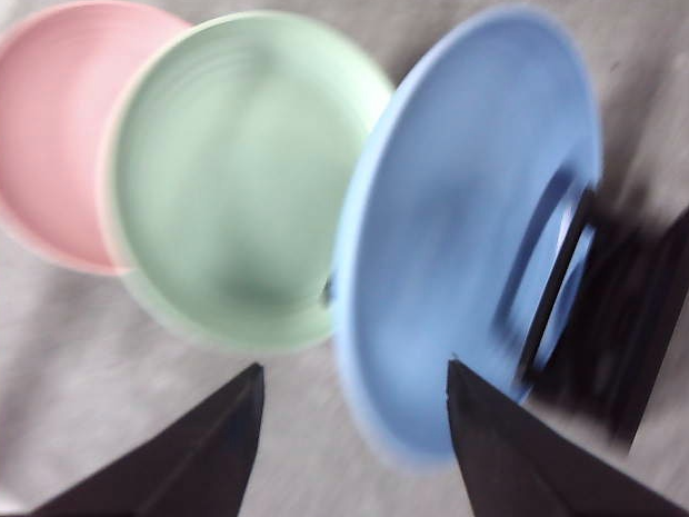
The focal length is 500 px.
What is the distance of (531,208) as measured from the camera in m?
0.254

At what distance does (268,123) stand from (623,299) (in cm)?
23.8

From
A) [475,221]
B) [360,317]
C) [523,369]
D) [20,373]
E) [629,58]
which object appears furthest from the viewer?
[20,373]

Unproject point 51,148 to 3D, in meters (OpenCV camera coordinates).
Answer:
(-0.224, -0.084, 0.390)

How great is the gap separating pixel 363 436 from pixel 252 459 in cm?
23.8

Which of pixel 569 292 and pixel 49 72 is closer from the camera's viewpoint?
pixel 569 292

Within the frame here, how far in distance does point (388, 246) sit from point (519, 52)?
3.80 inches

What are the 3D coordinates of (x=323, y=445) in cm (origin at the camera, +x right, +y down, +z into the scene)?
(-1.4, 12.7, 34.2)

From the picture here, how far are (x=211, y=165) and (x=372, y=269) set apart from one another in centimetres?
17.2

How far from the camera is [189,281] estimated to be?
0.297 m

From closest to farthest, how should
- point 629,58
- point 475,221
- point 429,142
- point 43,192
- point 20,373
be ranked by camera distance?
1. point 429,142
2. point 475,221
3. point 629,58
4. point 43,192
5. point 20,373

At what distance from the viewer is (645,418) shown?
0.278 meters

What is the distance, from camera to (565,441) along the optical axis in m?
0.083

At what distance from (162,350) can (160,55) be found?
25.7cm

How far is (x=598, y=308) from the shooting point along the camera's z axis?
28.7 centimetres

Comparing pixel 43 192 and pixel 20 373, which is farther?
pixel 20 373

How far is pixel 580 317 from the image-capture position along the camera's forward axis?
282 millimetres

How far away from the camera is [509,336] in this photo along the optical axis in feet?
0.880

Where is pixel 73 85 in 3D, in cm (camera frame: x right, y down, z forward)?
(-21.0, -13.5, 39.4)

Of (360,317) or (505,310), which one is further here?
(505,310)

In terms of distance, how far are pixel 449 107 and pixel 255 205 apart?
0.558ft

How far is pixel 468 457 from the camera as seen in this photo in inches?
4.02

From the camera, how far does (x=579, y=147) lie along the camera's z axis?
251 mm
